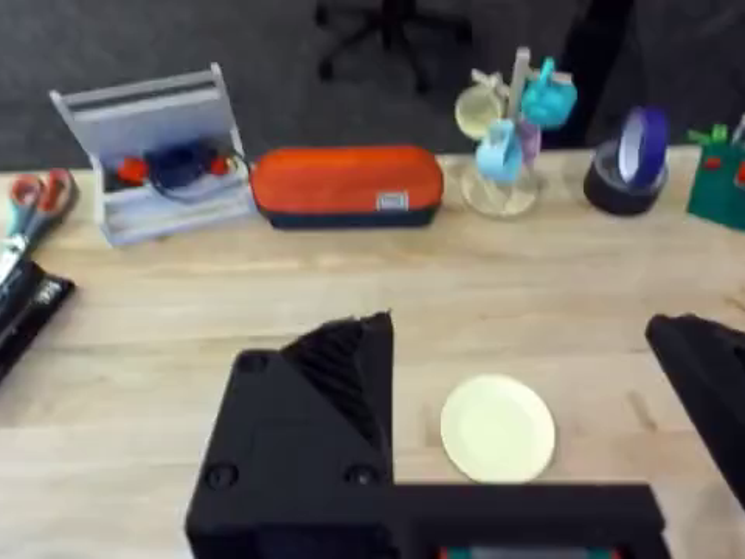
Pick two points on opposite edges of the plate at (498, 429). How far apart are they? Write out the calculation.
Physical span ≈ 11.5 cm
Edge pixels: (441, 428), (554, 428)
Span in the image = 554 − 441 = 113 px
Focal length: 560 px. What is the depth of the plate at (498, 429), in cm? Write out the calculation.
Depth = focal length × physical span ÷ span in the image = 560 × 11.5 ÷ 113 = 57.0 cm
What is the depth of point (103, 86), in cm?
221.5
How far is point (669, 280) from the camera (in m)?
0.677
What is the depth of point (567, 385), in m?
0.603
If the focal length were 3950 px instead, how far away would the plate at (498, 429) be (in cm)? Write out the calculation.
Depth = focal length × physical span ÷ span in the image = 3950 × 11.5 ÷ 113 = 402.0 cm
